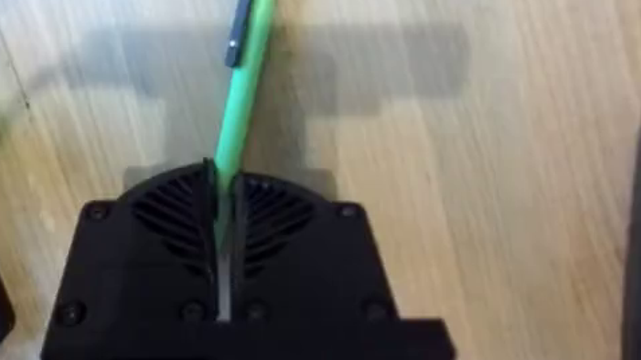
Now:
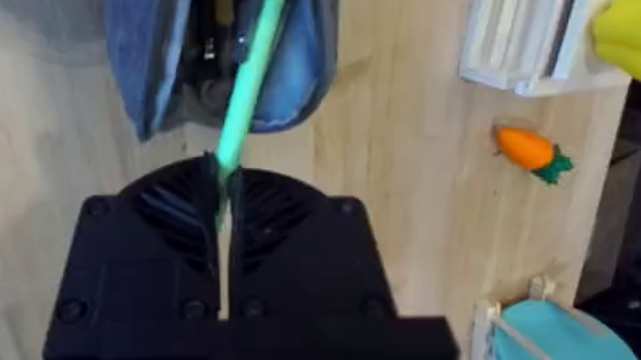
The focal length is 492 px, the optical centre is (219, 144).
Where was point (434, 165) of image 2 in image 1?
out of view
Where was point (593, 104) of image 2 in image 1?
out of view
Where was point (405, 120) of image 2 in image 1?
out of view
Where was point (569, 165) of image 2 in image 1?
out of view
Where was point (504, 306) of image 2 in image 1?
out of view
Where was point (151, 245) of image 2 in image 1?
on the gripper
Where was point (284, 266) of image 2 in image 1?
on the gripper
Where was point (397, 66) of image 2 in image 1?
out of view
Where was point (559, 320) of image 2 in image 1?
out of view
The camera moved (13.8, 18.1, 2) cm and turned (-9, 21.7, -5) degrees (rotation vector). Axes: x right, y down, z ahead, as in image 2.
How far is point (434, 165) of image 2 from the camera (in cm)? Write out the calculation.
In image 1: out of view, so can't triangulate
Depth by eye: about 40.2 cm
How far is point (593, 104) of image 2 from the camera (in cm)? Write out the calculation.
In image 1: out of view, so can't triangulate
Depth by eye: about 43.8 cm
